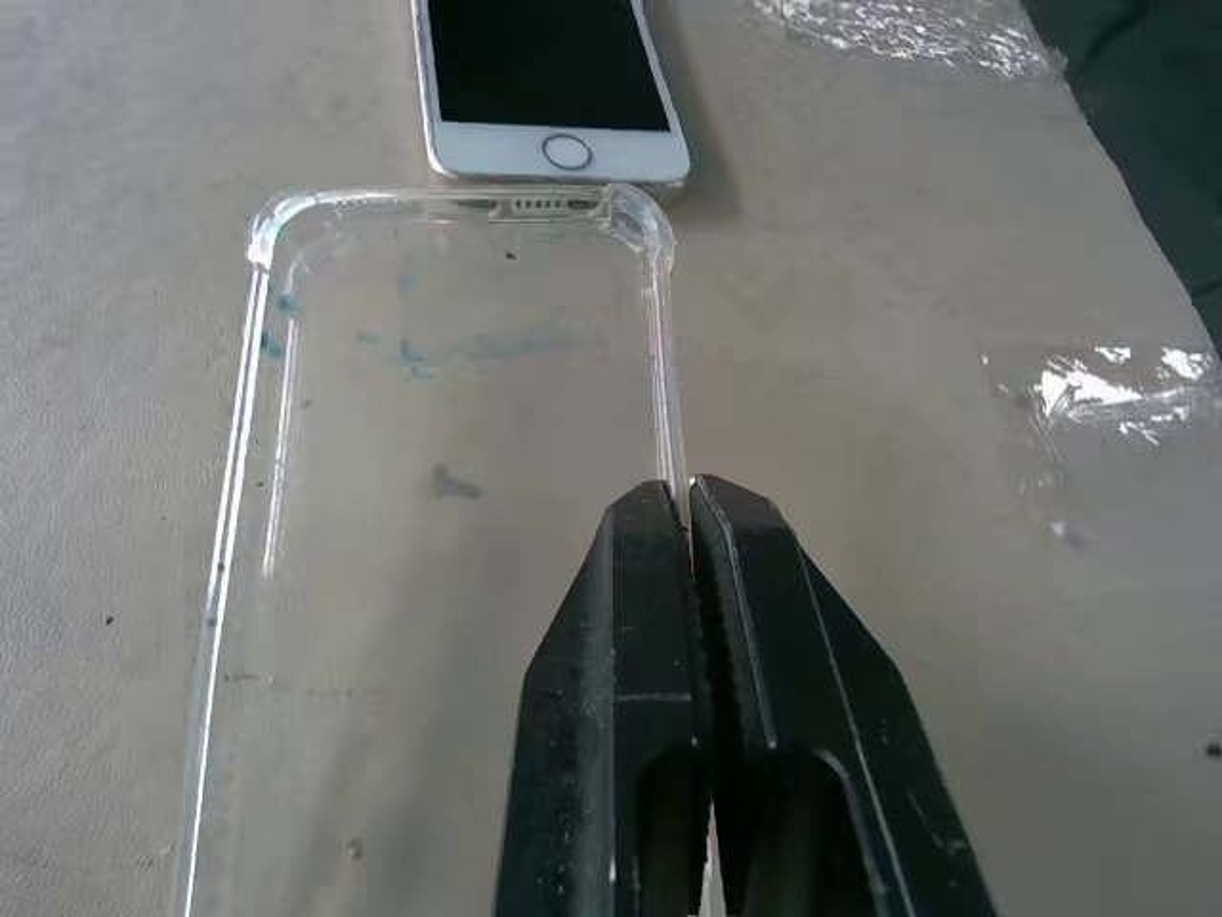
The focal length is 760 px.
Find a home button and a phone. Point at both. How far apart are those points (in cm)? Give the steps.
Home button: pixel (566, 151), depth ≈ 16.3 cm
Phone: pixel (537, 86), depth ≈ 17.1 cm
Gap across the image ≈ 1.9 cm
Depth gap = 17.1 − 16.3 = 0.8 cm
Straight-line distance = √(gap across the image² + depth gap²) = √(1.9² + 0.8²) = 2.1 cm
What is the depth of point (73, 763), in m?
0.098
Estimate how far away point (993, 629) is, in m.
0.133
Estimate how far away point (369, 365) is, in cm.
13.3
